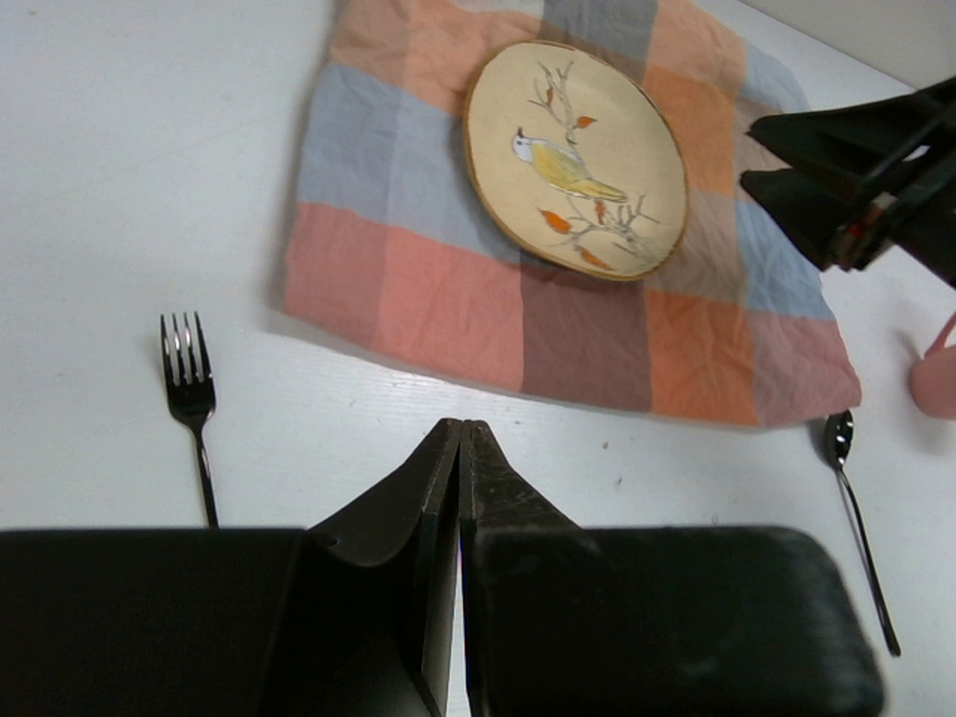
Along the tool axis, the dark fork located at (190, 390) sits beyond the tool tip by 10.6 cm.
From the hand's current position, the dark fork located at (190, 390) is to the left.
